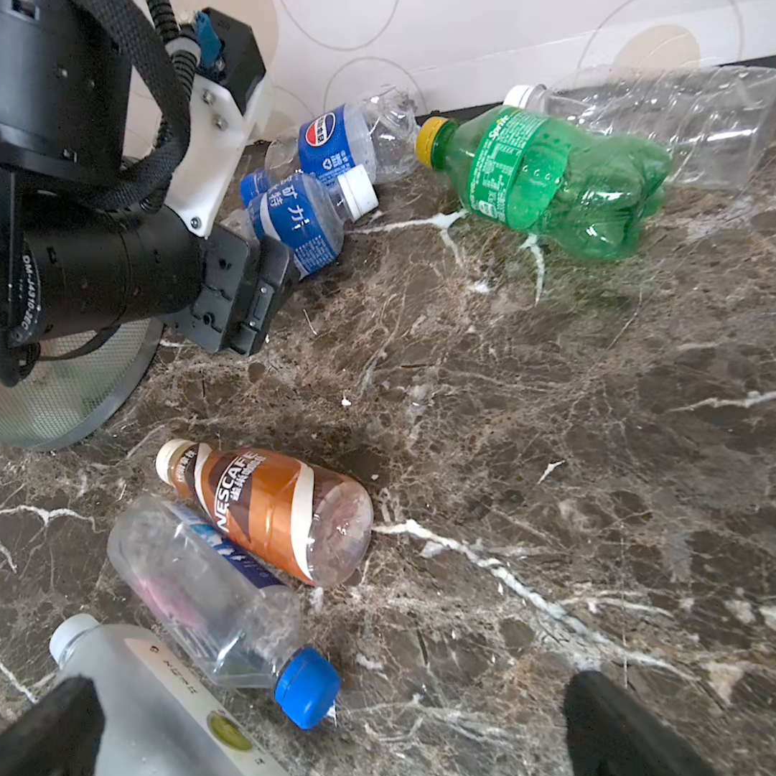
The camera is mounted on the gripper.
**Which side of the brown Nescafe bottle at pixel (270, 506), right or left, should a spoon go if it must sit between the brown Nescafe bottle at pixel (270, 506) and the green bottle at pixel (553, 176) in the picture?
A) right
B) left**
A

**If every pixel's x is replaced by image width minus x, does the green bottle at pixel (553, 176) then sit to the right or left of the brown Nescafe bottle at pixel (270, 506)?
A) right
B) left**
B

**If you scatter-plot the objects' pixel coordinates on matplotlib's default y-up axes without inverting them, which of the frosted bottle at pixel (180, 743) or the green bottle at pixel (553, 176) is plotted lower?
A) the frosted bottle
B) the green bottle**
B

